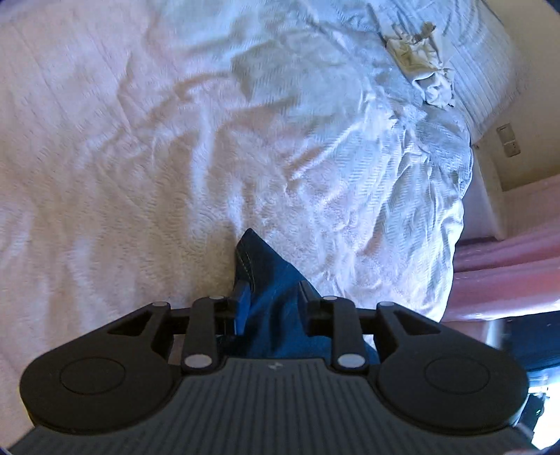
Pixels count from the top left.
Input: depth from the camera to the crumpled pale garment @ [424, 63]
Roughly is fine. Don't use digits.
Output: Forty-one centimetres.
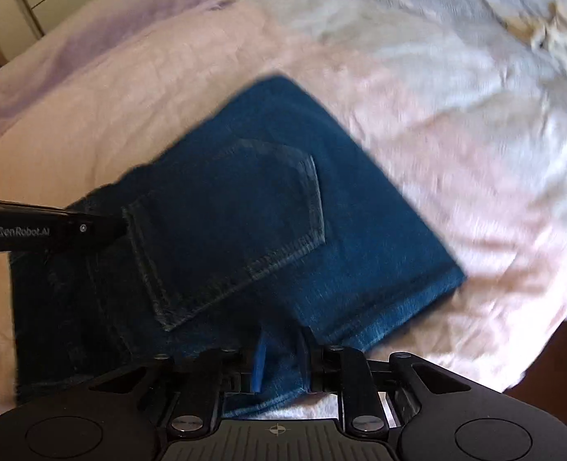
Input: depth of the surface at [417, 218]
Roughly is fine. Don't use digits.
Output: Twenty centimetres.
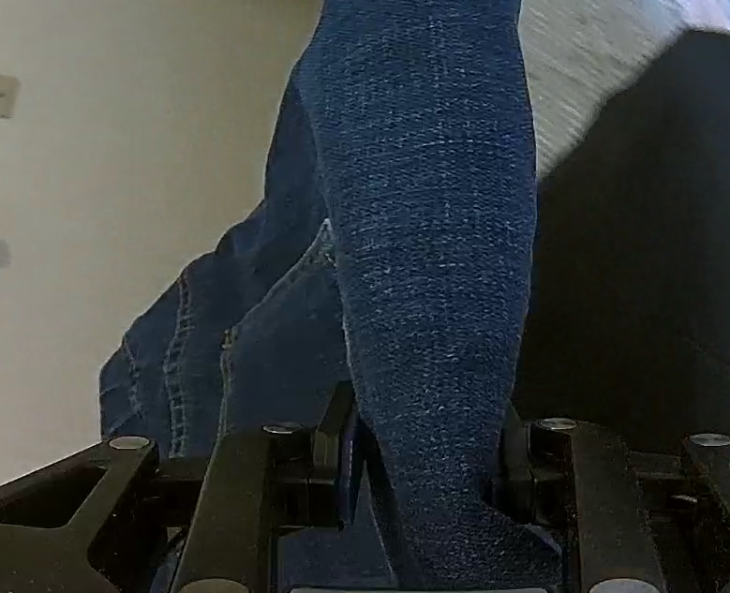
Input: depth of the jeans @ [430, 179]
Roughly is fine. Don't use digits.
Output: Ten centimetres.
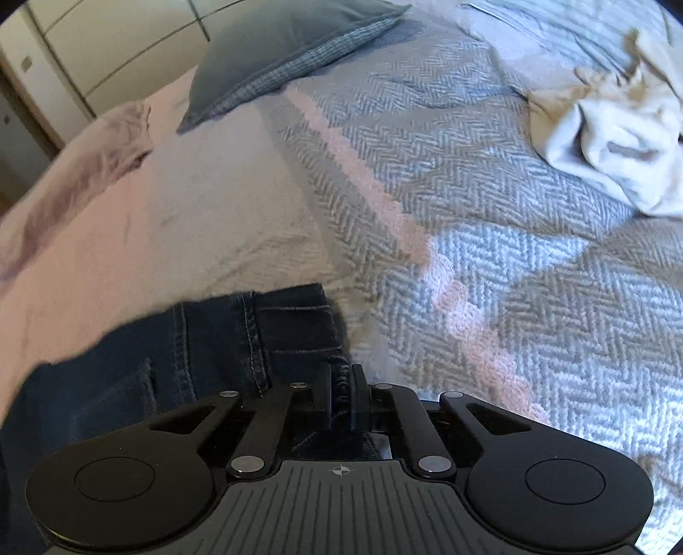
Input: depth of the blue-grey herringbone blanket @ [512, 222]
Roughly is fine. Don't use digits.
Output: Nineteen centimetres.
